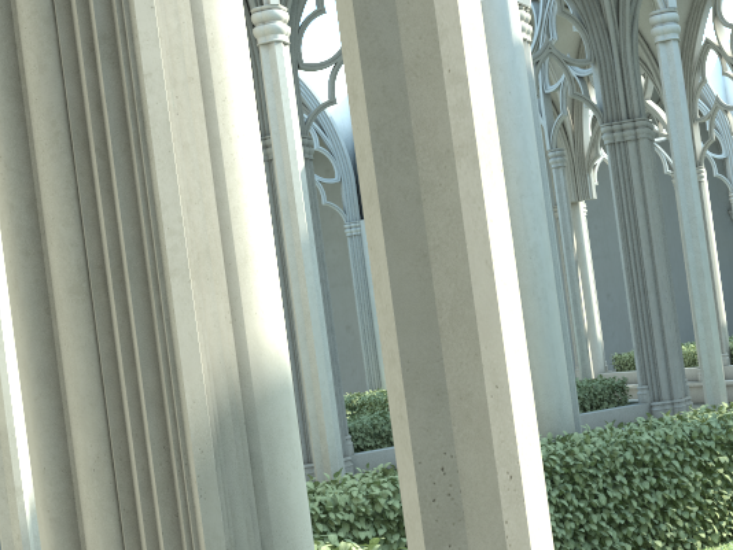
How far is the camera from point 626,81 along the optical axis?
14.9 m

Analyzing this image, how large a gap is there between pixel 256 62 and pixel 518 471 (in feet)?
39.3

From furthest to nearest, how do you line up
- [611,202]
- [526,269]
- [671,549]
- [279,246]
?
[611,202], [279,246], [526,269], [671,549]

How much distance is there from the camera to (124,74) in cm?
288

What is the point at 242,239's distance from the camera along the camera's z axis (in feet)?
10.2

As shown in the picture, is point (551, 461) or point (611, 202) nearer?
point (551, 461)

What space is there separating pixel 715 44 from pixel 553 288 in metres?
13.0

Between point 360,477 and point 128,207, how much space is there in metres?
5.01

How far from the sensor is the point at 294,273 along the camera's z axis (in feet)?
26.9

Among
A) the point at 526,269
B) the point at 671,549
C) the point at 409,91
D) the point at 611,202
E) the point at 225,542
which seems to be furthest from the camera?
the point at 611,202

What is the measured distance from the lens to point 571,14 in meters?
15.0

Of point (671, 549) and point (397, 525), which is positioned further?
point (671, 549)

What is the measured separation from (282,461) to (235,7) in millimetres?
1176

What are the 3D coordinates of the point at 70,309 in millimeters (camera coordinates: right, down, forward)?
(-695, 82, 2930)

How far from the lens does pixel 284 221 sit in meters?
8.22

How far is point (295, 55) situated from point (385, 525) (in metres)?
7.47

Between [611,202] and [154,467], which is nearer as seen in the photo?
[154,467]

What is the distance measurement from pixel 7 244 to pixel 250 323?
61 centimetres

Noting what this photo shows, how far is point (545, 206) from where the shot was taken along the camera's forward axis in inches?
351

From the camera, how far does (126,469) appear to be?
9.53 feet

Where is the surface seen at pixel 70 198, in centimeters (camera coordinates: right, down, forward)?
(-69, -18, 294)

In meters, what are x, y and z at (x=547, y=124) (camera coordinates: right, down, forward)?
(2.47, -2.06, 16.57)

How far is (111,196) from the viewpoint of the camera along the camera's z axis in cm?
291
